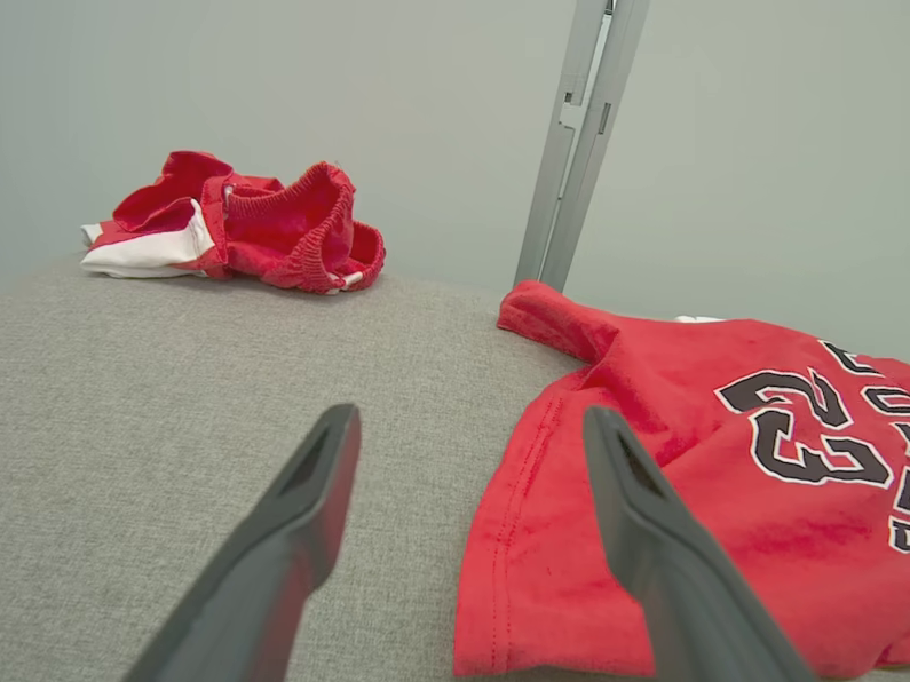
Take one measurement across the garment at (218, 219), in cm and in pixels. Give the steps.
Physical size ≈ 18.8 cm
Endpoints: (115, 211), (377, 232)
Apparent size = √((377 − 115)² + (232 − 211)²) = 263 px
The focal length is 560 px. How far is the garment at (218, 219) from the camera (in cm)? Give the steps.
Distance = focal length × physical size ÷ apparent size = 560 × 18.8 ÷ 263 = 40.0 cm
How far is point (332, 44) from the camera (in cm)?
63.4
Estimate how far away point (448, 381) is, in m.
0.326
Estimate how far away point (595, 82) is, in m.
0.653
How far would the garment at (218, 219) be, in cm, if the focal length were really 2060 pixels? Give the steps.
Distance = focal length × physical size ÷ apparent size = 2060 × 18.8 ÷ 263 = 147.3 cm
